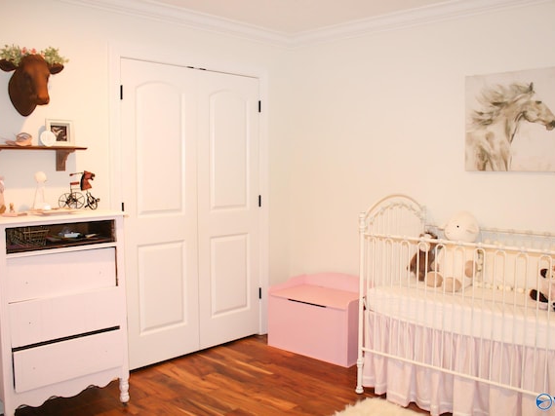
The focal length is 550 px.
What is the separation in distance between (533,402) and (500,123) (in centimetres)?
161

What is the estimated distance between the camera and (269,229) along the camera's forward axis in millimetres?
4318

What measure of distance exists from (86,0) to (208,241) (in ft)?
5.65

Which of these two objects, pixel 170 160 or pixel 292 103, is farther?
pixel 292 103

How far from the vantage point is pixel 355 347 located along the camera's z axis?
12.0 feet

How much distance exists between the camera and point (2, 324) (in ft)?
8.51

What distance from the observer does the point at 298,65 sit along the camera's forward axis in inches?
172

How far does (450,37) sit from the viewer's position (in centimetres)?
350

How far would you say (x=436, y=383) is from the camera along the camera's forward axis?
2.92 m

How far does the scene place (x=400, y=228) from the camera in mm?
3810

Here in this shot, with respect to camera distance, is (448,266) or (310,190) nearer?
(448,266)

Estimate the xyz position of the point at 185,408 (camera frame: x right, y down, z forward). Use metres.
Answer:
(-0.50, 1.10, 3.01)

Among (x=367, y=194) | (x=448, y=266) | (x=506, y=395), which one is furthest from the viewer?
(x=367, y=194)

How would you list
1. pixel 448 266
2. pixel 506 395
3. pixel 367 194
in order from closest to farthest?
pixel 506 395 < pixel 448 266 < pixel 367 194

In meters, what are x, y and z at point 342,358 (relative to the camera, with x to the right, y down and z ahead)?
(0.43, 0.99, 3.60)

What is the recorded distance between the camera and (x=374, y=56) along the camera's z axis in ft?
12.8

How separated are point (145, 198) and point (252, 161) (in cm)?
94

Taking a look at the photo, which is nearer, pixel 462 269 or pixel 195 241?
pixel 462 269

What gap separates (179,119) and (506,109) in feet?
6.80

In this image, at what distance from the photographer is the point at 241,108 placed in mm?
4060

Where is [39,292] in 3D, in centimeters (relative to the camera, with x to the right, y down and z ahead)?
(-117, 42, 272)

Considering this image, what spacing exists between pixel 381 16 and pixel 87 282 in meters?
2.55

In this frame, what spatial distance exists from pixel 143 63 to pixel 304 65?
4.57ft
